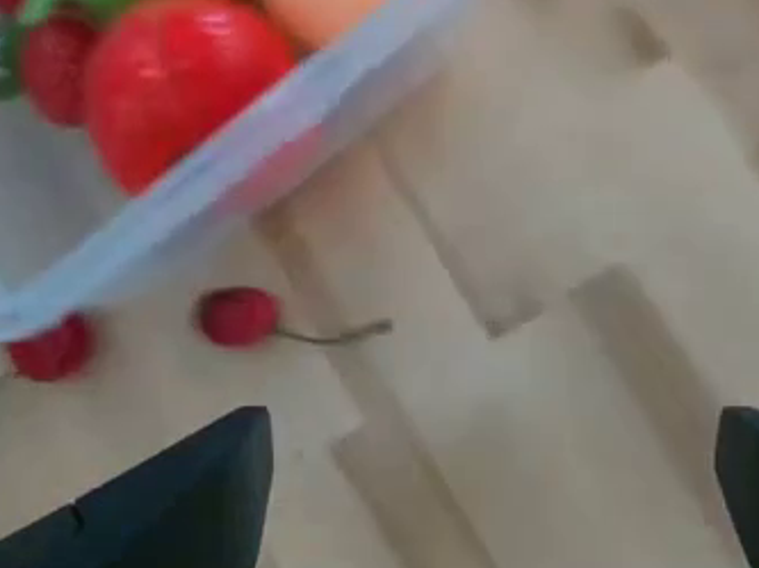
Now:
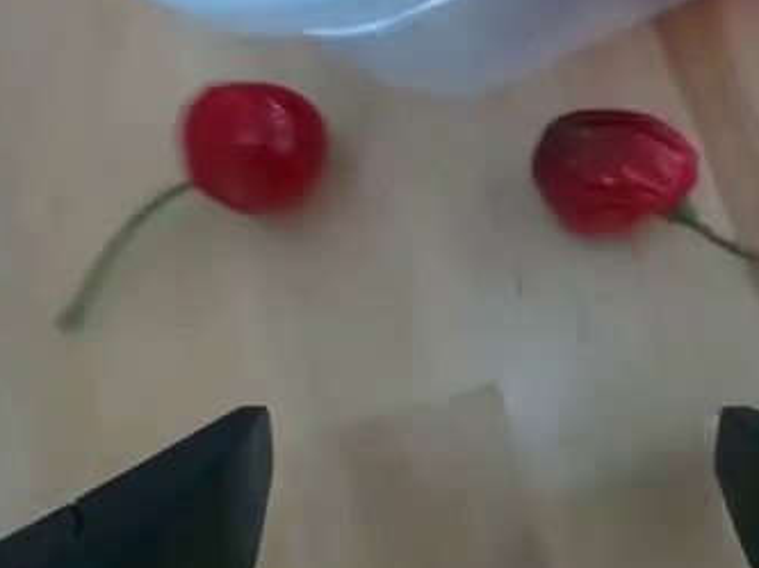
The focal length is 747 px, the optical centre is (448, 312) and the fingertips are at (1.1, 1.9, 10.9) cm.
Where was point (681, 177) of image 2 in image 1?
[272, 315]
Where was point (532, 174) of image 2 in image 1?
[201, 327]
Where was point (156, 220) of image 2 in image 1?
out of view
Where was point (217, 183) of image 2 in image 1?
[34, 371]
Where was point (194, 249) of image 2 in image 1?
[29, 407]
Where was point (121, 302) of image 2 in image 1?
out of view
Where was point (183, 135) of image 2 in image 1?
[5, 351]
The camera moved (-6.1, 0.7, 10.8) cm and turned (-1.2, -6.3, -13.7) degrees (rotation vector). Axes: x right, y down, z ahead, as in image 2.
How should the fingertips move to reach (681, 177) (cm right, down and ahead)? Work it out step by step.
Match in image 1: (272, 315)
Lens distortion: small
With the camera's turn undone = (272, 315) rotated by (1.2, 6.3, 13.7) degrees = (362, 268)
Disparity in x = 362 − 681 = -319 px
Pixels from centre = 362 − 448 = -86 px
Depth = (focal length × move right − pixels from centre × move ahead) ÷ disparity = (747 × (-6.1) − (-86) × 10.8) ÷ (-319) = (-4556.7 − (-928.8)) ÷ (-319) = -3627.9 ÷ (-319) = 11.4 cm
Right of the camera = (x − centre x) × depth ÷ focal length = (681 − 448) × 11.4 ÷ 747 = 3.6 cm
Down from the camera = (y − centre y) × depth ÷ focal length = (177 − 312) × 11.4 ÷ 747 = -2.1 cm
From the fingertips = (right, down, depth) − fingertips = (3.6, -2.1, 11.4) − (1.1, 1.9, 10.9) = (2.5, -4.0, 0.5) cm
Is that point where the fingertips would close? no
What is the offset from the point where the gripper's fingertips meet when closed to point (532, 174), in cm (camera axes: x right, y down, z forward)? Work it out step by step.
Match in image 1: (201, 327)
Lens distortion: small
With the camera's turn undone = (201, 327) rotated by (1.2, 6.3, 13.7) degrees = (294, 264)
Disparity in x = 294 − 532 = -238 px
Pixels from centre = 294 − 448 = -154 px
Depth = (focal length × move right − pixels from centre × move ahead) ÷ disparity = (747 × (-6.1) − (-154) × 10.8) ÷ (-238) = (-4556.7 − (-1663.2)) ÷ (-238) = -2893.5 ÷ (-238) = 12.2 cm
Right of the camera = (x − centre x) × depth ÷ focal length = (532 − 448) × 12.2 ÷ 747 = 1.4 cm
Down from the camera = (y − centre y) × depth ÷ focal length = (174 − 312) × 12.2 ÷ 747 = -2.3 cm
From the fingertips = (right, down, depth) − fingertips = (1.4, -2.3, 12.2) − (1.1, 1.9, 10.9) = (0.3, -4.2, 1.3) cm
Is that point where the fingertips would close? no
